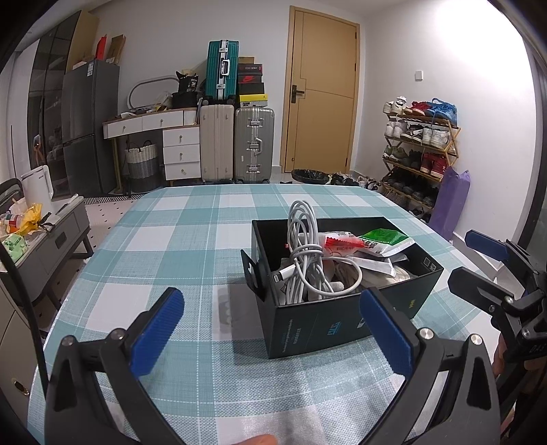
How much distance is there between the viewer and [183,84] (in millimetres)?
1387

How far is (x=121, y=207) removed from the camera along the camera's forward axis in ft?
4.65

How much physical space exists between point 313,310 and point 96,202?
222.2cm

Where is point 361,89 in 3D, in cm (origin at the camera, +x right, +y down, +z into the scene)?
(110.0, -169.6, 200.4)

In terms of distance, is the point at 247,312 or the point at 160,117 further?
the point at 160,117

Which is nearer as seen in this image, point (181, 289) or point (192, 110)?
point (181, 289)

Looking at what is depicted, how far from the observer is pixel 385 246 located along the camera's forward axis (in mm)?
188

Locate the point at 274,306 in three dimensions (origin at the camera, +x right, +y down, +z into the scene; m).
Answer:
(0.001, 0.048, 0.123)

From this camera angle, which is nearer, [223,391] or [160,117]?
[223,391]

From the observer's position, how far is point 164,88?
5.118 feet

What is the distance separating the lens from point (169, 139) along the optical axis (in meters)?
1.56

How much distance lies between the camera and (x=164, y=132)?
5.016ft

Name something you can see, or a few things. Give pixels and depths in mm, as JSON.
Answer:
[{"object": "table", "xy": [191, 246], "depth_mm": 294}, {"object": "box", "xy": [342, 318], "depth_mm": 142}]

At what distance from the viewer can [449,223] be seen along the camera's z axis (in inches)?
41.73

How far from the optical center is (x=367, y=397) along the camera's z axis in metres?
0.12

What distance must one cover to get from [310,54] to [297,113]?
775 mm

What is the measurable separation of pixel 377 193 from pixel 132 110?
2.31 meters

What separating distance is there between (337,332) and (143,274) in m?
0.23
